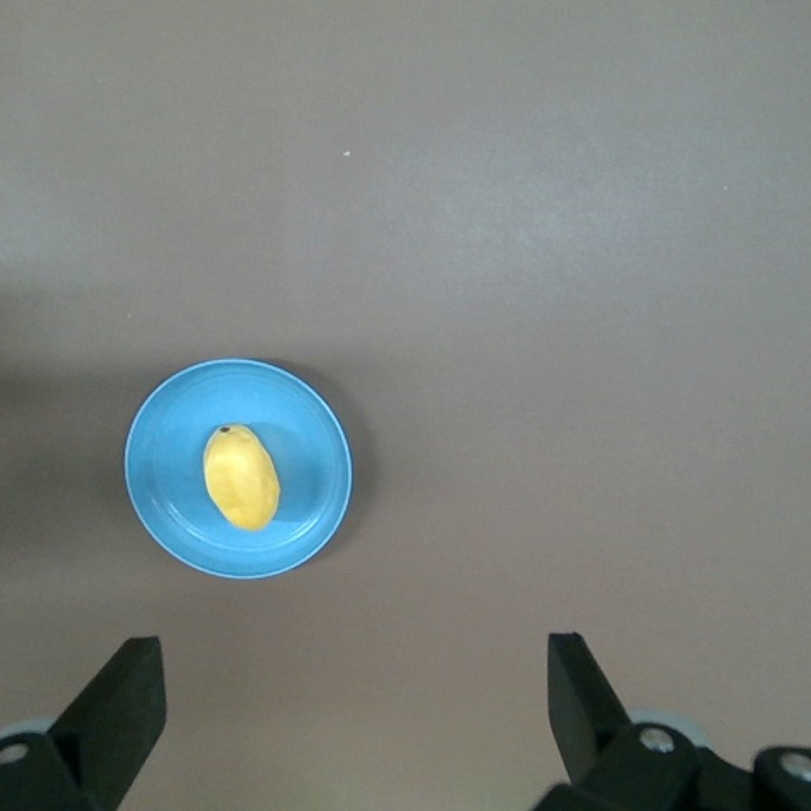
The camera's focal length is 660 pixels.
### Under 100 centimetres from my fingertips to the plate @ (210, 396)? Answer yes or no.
Yes.

